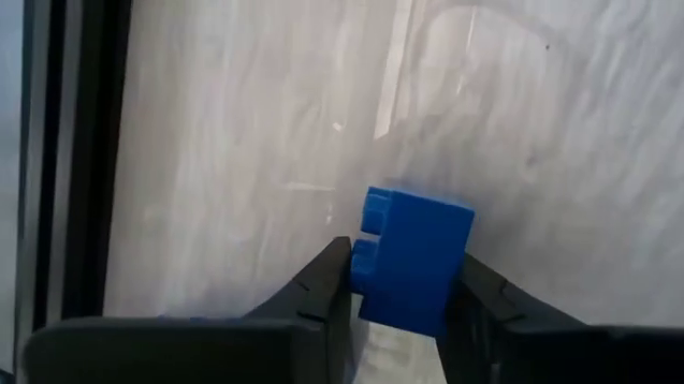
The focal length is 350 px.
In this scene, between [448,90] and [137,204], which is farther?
[137,204]

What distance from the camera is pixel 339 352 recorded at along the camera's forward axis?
0.261 feet

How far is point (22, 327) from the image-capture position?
0.127m

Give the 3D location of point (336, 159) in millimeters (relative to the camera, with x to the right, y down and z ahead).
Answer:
(-2, -11, 113)

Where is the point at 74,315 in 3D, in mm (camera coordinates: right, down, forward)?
(-101, 47, 130)

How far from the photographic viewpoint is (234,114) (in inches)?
4.71

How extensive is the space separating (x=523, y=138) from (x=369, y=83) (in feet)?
0.158

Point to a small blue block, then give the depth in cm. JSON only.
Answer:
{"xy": [416, 256], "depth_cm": 7.9}

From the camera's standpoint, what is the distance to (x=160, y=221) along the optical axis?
0.430ft

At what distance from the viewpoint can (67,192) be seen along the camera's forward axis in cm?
11.9

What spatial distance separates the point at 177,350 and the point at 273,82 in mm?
96

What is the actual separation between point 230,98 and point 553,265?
115 mm

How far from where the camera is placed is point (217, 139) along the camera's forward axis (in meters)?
0.122

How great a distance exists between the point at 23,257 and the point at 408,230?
138 mm

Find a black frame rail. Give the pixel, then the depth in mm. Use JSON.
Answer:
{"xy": [72, 160], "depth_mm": 118}

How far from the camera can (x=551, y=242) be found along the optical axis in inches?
3.94

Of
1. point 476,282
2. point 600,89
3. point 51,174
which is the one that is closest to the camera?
point 476,282

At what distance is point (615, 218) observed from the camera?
95 millimetres

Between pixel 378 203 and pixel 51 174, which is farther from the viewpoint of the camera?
pixel 51 174
